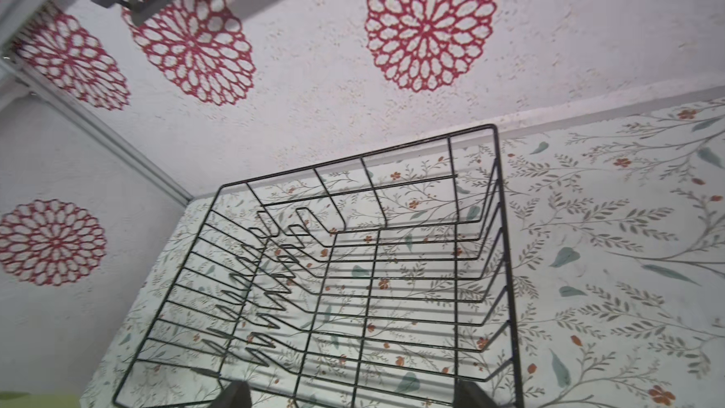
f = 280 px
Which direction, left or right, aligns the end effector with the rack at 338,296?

Left.

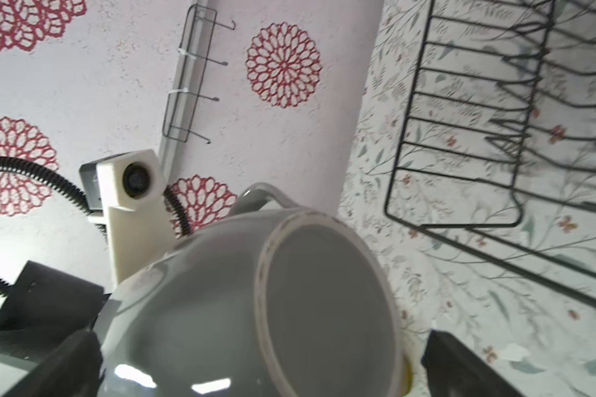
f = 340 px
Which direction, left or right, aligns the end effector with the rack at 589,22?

Right.

